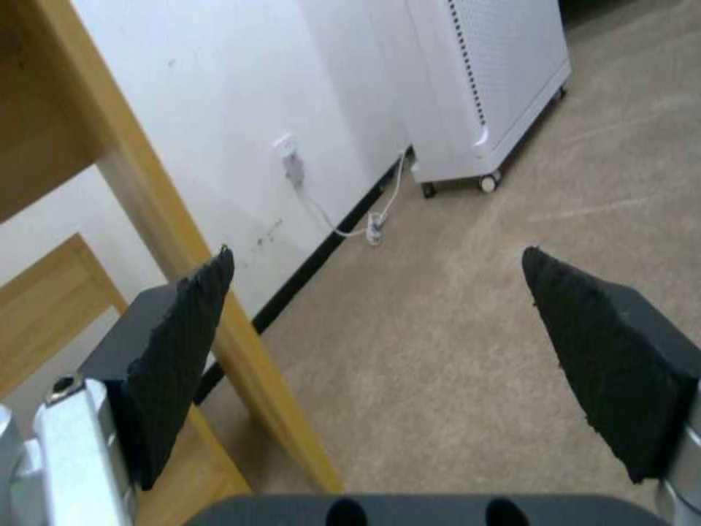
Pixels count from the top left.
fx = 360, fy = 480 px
The camera depth at point 418,67 is 1.0 m.
The camera depth at point 599,300 is 0.1 m.
From the look of it, point 256,166 is 1.2 m from the camera.
